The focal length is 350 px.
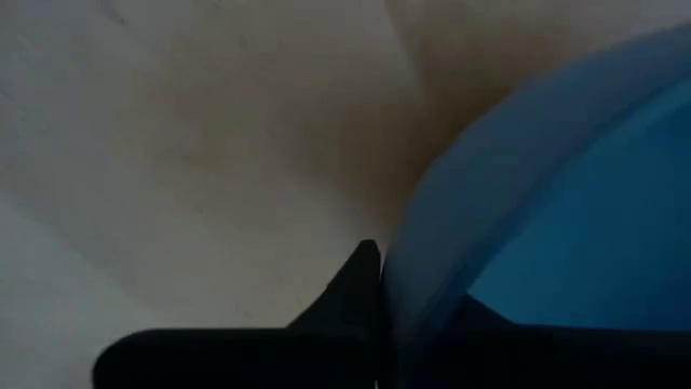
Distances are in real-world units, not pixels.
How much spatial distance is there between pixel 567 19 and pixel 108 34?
13.5 centimetres

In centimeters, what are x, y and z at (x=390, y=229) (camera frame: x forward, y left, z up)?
(13.7, -1.6, -1.3)

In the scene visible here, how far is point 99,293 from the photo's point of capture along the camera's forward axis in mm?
136

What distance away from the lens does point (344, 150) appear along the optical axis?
0.119 meters

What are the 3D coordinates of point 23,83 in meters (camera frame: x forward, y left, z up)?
(0.098, 0.092, 0.032)

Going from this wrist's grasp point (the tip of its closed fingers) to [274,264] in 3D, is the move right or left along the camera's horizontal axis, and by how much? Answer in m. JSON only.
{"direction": "left", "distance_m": 0.040}

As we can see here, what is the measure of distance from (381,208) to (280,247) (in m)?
0.042

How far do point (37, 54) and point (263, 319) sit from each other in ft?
0.389

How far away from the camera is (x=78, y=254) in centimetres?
12.6

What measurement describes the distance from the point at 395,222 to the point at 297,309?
0.059m

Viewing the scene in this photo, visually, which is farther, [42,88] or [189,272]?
[189,272]

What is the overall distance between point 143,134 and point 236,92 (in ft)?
0.107

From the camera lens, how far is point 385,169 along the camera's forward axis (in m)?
0.124

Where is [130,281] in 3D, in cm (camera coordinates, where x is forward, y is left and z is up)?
(13.5, 8.4, -3.3)

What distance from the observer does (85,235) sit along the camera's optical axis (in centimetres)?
12.3

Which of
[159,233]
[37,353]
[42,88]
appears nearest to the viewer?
[42,88]

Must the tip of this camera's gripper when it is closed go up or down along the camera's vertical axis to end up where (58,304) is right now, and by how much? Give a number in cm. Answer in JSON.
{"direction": "down", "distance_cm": 2.4}

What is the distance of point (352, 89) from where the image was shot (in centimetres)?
11.0

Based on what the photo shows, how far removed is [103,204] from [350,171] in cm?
8.5

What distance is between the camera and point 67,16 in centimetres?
9.2

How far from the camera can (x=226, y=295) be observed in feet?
0.471

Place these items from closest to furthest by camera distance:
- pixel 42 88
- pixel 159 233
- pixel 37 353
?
pixel 42 88
pixel 159 233
pixel 37 353

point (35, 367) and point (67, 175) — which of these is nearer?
point (67, 175)

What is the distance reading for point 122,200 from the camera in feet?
0.389

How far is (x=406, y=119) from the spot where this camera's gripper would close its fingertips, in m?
0.045

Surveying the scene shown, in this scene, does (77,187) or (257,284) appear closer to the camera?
(77,187)

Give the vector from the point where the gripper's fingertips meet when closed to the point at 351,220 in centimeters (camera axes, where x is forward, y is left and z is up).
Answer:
(2.5, 0.9, 0.9)
